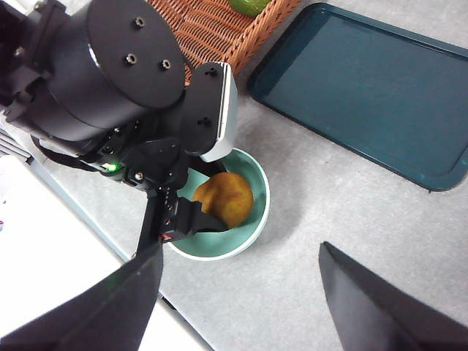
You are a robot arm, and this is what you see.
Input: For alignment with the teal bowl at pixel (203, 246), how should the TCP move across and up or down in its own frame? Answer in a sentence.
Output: Aligning the claw with the teal bowl at pixel (203, 246) in the end effector's frame takes 0.037 m to the left and 0.117 m down.
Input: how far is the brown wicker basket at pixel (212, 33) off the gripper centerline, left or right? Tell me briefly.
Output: About 0.040 m to the left.
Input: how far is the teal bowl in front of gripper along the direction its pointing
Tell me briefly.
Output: Roughly 0.181 m ahead of the tips.
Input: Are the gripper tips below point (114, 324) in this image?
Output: No.
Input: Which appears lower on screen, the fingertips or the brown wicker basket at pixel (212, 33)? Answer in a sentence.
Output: In the picture, the fingertips appear lower than the brown wicker basket at pixel (212, 33).
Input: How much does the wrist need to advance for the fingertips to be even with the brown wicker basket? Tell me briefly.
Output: 0.416 m in the pointing direction.
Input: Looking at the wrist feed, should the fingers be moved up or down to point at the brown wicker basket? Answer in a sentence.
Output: Go up.
